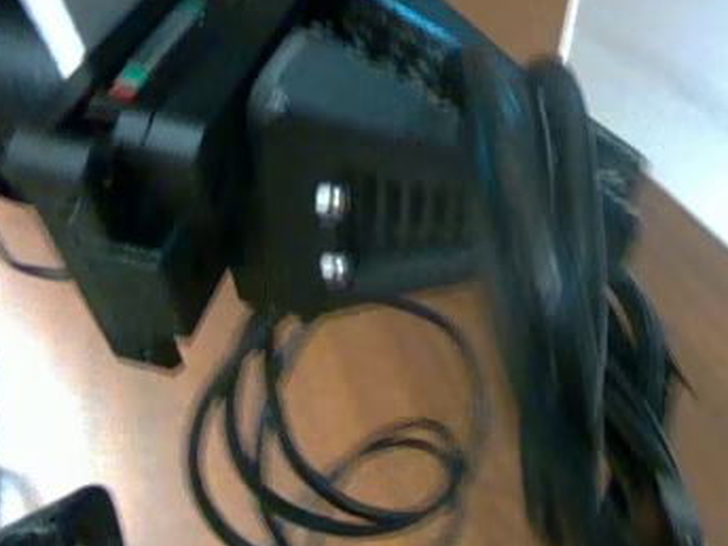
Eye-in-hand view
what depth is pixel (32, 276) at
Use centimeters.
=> 69.1
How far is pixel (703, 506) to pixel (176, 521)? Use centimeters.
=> 38.5
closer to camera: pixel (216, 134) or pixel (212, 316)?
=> pixel (216, 134)
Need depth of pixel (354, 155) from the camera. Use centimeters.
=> 13.1
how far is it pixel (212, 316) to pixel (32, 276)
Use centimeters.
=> 18.3
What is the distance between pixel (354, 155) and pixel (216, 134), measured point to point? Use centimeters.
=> 2.6
